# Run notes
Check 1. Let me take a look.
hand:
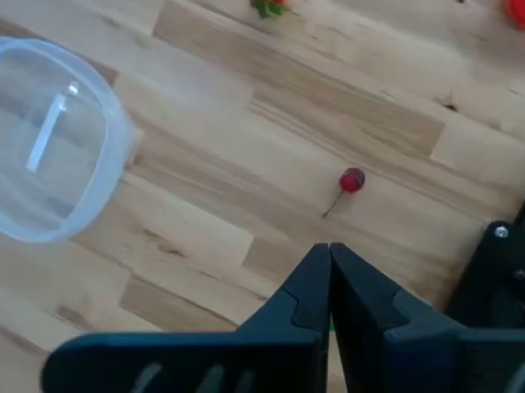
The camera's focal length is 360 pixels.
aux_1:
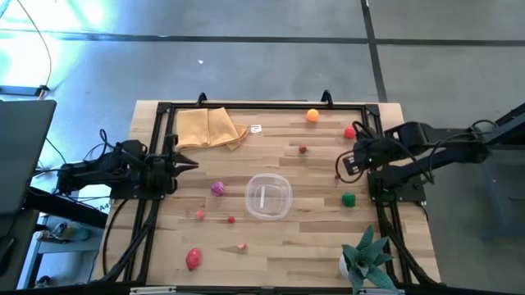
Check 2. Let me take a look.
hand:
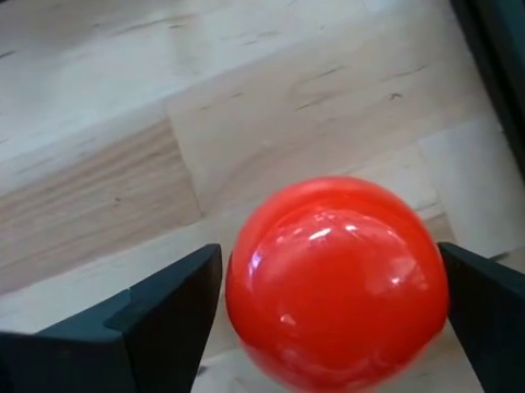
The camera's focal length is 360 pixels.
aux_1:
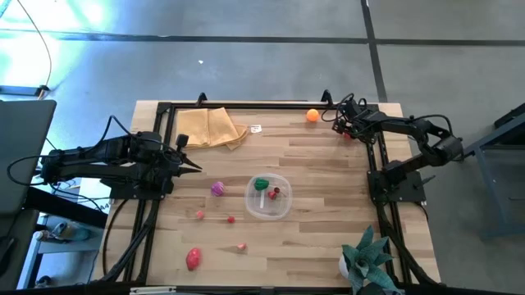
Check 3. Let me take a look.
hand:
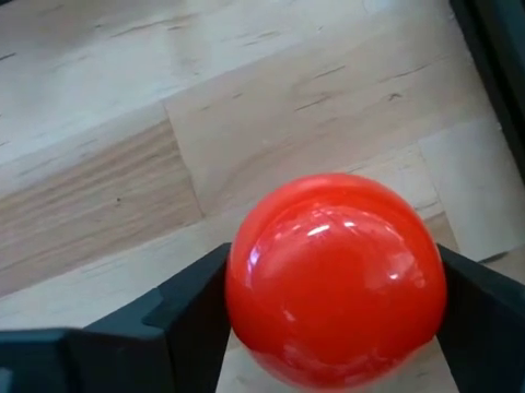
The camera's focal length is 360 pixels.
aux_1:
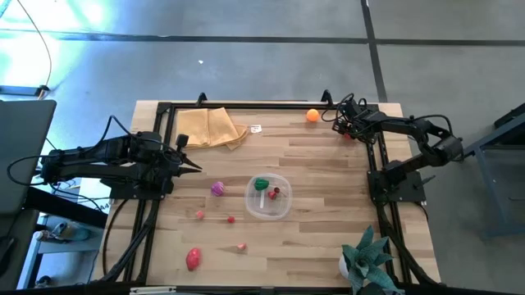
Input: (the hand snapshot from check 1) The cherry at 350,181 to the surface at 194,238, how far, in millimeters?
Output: Roughly 164 mm
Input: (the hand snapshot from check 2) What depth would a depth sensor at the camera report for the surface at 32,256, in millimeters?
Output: Roughly 131 mm
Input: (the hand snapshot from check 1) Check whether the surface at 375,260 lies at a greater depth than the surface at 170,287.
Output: Nope
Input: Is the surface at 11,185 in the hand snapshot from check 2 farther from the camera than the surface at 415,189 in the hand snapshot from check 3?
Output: Yep
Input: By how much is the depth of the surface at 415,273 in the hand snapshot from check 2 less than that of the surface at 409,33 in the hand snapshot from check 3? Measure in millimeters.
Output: 35 mm
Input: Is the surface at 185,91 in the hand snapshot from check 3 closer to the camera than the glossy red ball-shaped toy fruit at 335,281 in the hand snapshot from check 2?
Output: Nope
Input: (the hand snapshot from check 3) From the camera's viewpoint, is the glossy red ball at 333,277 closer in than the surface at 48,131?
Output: Yep
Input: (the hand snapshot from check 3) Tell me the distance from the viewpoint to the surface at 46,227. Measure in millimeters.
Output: Roughly 132 mm
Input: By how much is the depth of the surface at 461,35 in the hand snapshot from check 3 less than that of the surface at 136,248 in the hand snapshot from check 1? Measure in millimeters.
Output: 268 mm
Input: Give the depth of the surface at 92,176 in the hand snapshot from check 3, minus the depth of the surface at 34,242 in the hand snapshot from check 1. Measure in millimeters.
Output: -279 mm
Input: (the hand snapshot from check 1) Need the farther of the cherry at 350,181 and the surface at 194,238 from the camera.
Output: The surface at 194,238
